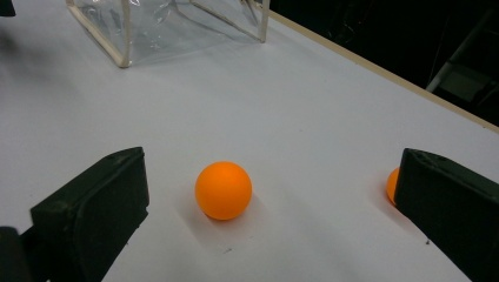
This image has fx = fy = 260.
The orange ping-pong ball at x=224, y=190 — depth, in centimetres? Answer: It's 16.3 cm away.
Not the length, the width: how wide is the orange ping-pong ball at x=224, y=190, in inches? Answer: That'd be about 1.5 in.
